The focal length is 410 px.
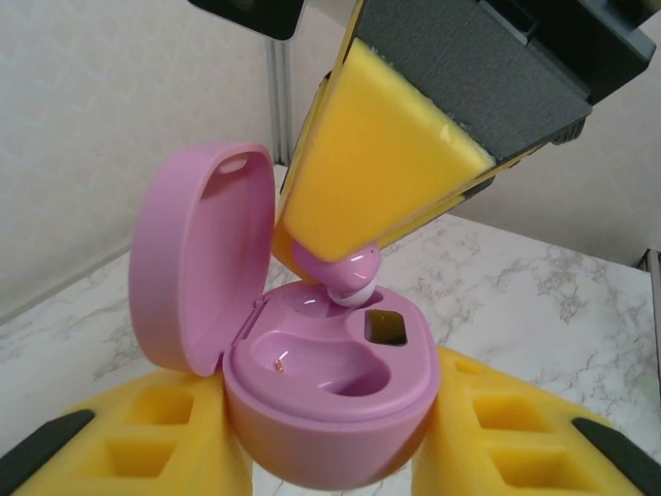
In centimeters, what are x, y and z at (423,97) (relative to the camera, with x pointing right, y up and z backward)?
(1.7, 2.7, -7.2)

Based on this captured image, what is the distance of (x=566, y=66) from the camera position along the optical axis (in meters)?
0.09

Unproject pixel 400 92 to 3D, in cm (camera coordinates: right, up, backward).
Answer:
(1.3, 2.7, -7.1)

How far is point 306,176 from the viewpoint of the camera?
0.260ft

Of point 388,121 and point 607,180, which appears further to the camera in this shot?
point 607,180

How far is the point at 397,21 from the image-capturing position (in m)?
0.07

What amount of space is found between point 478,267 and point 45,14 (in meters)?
0.65

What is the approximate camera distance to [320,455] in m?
0.07

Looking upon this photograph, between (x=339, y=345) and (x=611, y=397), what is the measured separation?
1.584 feet

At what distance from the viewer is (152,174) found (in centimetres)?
66.5

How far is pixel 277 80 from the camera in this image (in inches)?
33.20

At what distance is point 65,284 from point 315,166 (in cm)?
61.9

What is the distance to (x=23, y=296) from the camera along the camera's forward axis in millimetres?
537

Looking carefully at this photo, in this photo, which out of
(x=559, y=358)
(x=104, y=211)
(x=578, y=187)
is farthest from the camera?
(x=578, y=187)

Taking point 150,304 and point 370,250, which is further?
point 370,250

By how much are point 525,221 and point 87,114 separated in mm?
728

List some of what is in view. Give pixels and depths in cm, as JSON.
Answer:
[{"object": "pink charging case", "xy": [331, 403], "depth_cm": 6.8}]

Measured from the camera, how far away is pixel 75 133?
53.5 cm
